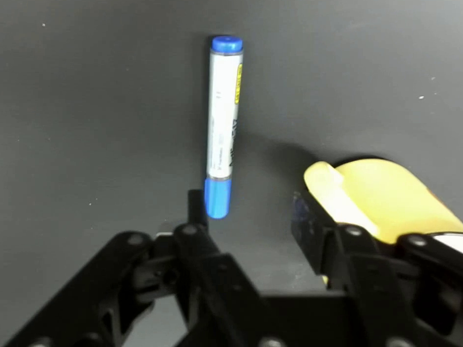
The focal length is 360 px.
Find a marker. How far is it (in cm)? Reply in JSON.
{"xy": [221, 116], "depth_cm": 23.4}
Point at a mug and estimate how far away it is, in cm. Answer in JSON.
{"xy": [391, 194], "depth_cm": 21.8}
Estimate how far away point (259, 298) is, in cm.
8.6
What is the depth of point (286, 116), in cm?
24.7
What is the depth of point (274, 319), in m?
0.076
